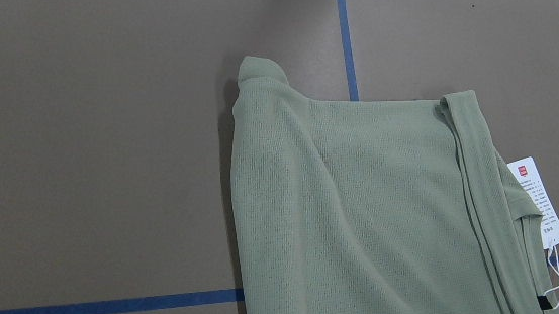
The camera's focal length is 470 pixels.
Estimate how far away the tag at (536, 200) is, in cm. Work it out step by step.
True span ≈ 10.0 cm
Edge pixels: (519, 160), (556, 244)
Apparent span = √((556 − 519)² + (244 − 160)²) = 92 px
Distance = focal length × true span ÷ apparent span = 470 × 10.0 ÷ 92 = 51.1 cm
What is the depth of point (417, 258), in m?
0.45
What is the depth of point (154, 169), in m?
0.41
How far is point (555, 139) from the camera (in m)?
0.57
